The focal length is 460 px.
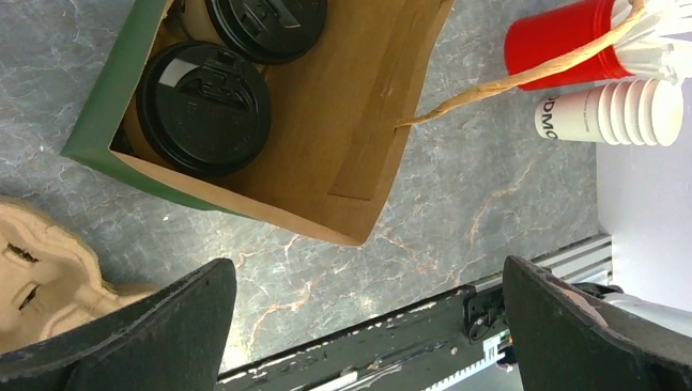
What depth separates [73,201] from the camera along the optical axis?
0.384 m

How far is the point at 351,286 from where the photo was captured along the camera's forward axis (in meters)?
0.534

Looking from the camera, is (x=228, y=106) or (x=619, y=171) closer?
(x=228, y=106)

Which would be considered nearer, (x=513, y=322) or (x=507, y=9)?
(x=513, y=322)

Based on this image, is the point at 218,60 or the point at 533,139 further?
the point at 533,139

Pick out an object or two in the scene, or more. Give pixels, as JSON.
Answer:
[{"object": "green paper bag", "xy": [362, 109]}]

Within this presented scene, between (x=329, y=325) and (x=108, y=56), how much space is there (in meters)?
0.340

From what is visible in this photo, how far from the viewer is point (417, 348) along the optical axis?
23.33 inches

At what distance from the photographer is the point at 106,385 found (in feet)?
0.255

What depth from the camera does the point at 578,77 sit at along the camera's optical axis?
23.58 inches

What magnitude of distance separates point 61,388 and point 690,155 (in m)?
0.895

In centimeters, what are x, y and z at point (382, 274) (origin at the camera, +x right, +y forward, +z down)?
(4.5, 55.8, 9.5)

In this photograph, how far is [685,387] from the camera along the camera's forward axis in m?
0.058

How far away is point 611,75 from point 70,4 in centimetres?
58.6

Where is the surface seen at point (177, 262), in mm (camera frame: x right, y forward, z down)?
(-154, 430, 61)

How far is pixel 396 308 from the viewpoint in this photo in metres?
0.572

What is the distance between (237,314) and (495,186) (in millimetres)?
403

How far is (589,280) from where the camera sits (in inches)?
32.29
